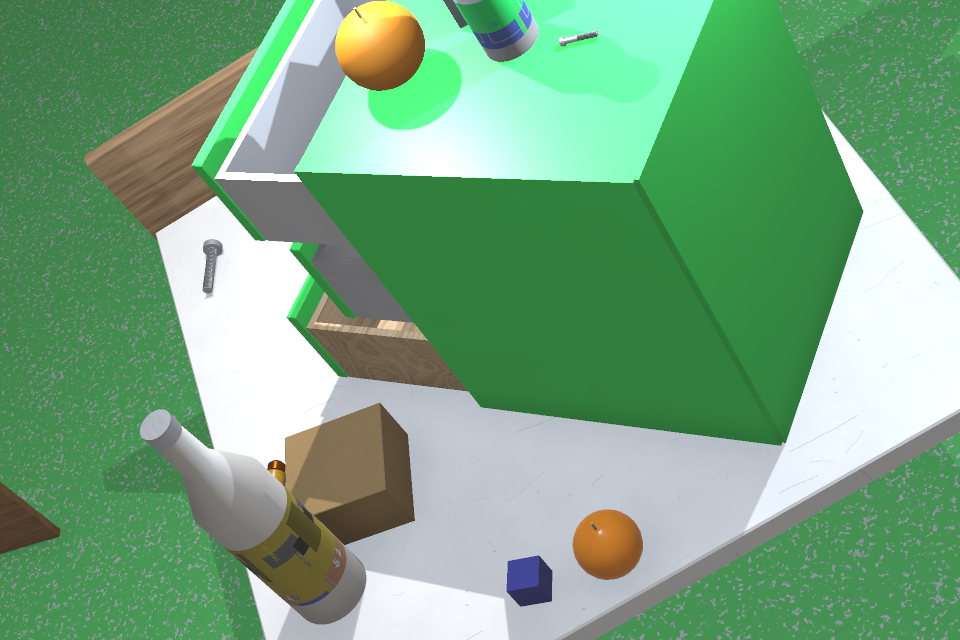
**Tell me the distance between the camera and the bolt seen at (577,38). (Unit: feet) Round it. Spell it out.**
Four feet.

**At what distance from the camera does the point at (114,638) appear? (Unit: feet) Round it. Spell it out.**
Nine feet.

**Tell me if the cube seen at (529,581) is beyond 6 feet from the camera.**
No.

